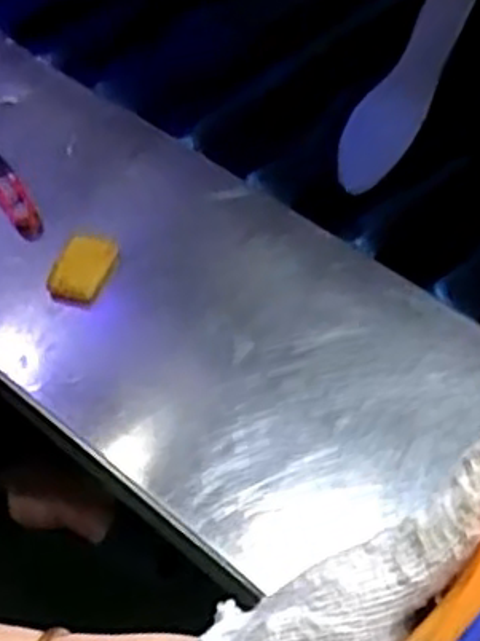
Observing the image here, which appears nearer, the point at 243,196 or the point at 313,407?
the point at 313,407

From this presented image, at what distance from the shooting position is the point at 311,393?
0.619 metres

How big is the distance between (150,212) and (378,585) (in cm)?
47.7

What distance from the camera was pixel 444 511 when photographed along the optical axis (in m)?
0.291

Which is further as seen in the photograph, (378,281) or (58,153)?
(58,153)

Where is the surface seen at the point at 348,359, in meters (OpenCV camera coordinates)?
(0.072, 0.026, 0.637)

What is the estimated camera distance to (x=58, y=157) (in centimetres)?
78.6

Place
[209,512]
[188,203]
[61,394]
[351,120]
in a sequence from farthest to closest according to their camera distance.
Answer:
[351,120], [188,203], [61,394], [209,512]

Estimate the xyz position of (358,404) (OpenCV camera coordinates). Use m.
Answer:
(0.076, 0.054, 0.615)

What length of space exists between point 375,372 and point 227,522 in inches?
5.66

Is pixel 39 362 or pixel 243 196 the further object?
pixel 243 196

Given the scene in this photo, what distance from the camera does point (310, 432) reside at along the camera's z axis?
1.974 feet

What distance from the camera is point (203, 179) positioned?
74.9cm

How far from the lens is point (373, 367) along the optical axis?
63.2 centimetres

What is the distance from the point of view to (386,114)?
32.22 inches

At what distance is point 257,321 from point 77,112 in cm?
28.3

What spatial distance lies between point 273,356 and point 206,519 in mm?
121

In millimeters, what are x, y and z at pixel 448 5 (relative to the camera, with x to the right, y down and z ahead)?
(185, -280, 837)

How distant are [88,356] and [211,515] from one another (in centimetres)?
15.9

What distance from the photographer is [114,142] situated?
31.11 inches

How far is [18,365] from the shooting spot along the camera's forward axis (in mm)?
666

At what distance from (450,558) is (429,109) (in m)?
0.580

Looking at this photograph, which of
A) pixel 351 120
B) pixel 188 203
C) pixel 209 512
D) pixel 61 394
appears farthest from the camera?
pixel 351 120
